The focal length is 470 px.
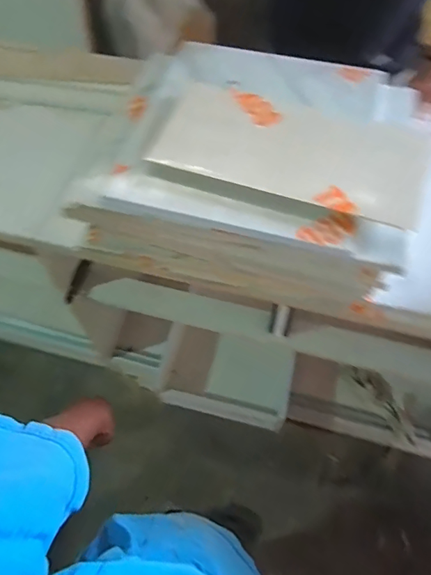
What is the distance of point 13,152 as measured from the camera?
3.565 feet

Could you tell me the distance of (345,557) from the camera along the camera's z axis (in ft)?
4.478

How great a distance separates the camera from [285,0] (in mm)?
1066

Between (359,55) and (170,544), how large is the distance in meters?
1.085

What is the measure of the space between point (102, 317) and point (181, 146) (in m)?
0.864

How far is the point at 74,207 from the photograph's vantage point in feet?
2.347

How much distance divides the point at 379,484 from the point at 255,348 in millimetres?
547

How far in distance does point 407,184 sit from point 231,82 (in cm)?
34.8

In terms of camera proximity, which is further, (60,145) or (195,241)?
(60,145)

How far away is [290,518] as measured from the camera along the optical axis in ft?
4.677

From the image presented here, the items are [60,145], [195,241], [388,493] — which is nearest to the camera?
[195,241]

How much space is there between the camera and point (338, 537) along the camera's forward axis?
54.83 inches

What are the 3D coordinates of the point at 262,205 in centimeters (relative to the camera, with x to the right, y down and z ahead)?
(7.0, -12.4, 68.9)

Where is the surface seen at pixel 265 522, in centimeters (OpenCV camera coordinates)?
(14.7, 68.5, 142.4)

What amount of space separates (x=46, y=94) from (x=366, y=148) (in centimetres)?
79.8

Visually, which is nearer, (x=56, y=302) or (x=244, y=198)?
(x=244, y=198)

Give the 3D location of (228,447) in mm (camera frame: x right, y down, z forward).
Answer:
(37, 479, 1447)

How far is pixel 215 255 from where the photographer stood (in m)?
0.751

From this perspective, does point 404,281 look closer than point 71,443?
No

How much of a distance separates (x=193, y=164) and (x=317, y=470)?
111.8cm

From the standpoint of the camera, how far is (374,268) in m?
0.648

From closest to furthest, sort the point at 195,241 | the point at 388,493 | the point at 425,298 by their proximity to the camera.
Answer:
1. the point at 195,241
2. the point at 425,298
3. the point at 388,493

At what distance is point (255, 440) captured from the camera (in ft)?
4.848
